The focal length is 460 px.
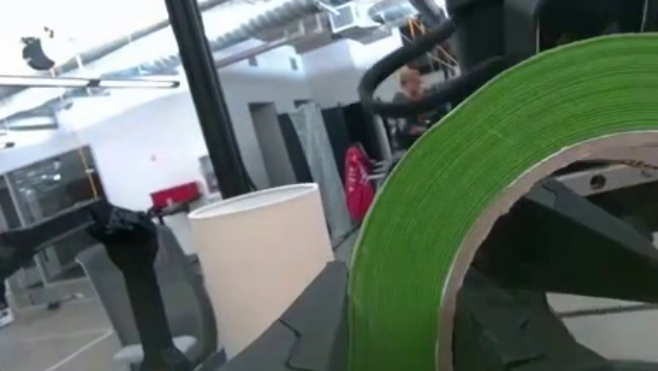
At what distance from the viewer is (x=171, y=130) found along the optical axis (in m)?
5.652

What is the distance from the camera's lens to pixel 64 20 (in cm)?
458.5

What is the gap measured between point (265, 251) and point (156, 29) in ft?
16.577

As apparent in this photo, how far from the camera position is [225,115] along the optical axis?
64.9 cm

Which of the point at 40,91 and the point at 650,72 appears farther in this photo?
the point at 40,91

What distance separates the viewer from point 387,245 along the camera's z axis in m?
0.089

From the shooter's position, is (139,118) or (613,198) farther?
(139,118)

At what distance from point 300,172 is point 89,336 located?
2.648 m

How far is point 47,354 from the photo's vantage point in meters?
4.137

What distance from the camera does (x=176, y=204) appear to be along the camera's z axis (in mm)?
5332

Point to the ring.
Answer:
(464,228)

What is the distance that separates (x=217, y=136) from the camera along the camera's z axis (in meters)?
0.640

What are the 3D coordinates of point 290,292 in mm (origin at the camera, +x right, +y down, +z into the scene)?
(-42, 118, 504)

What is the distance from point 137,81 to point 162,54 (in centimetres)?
50.7

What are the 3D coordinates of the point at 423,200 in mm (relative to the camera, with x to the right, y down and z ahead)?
(18, 3, 88)

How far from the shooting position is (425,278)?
88 millimetres

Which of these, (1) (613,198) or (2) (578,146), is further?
(1) (613,198)

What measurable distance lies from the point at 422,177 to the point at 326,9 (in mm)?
5789
